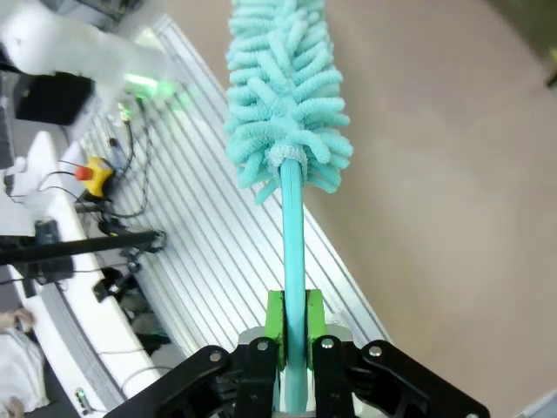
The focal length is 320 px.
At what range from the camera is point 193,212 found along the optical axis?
2.165 feet

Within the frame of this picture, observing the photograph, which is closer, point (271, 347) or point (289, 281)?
point (271, 347)

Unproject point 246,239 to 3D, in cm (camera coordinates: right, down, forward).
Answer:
(-5.9, 4.5, 61.6)

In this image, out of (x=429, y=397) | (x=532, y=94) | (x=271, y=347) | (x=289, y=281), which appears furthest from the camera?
(x=532, y=94)

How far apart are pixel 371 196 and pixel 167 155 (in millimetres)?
480

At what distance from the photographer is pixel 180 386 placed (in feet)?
0.280

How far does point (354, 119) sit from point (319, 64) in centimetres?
26.8

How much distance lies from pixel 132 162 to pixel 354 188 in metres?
0.567

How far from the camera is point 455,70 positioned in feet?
1.103

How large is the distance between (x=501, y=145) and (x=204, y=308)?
0.638m

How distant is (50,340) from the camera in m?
0.828

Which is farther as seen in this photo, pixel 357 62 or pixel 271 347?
pixel 357 62

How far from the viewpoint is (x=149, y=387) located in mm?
83

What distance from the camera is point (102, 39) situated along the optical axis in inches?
19.22

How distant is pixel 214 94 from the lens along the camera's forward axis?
2.051 feet

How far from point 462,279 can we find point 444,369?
13.5cm

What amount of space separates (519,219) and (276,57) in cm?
36.8

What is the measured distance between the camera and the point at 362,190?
1.300 feet

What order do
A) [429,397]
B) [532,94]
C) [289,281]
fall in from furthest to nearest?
[532,94]
[289,281]
[429,397]

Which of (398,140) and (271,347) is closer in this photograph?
(271,347)

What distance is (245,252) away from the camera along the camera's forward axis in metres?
0.619

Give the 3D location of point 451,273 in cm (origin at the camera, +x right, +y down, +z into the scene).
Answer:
(22.5, 7.4, 35.8)

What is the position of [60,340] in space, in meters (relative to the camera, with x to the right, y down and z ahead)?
(-0.695, 0.398, 0.786)
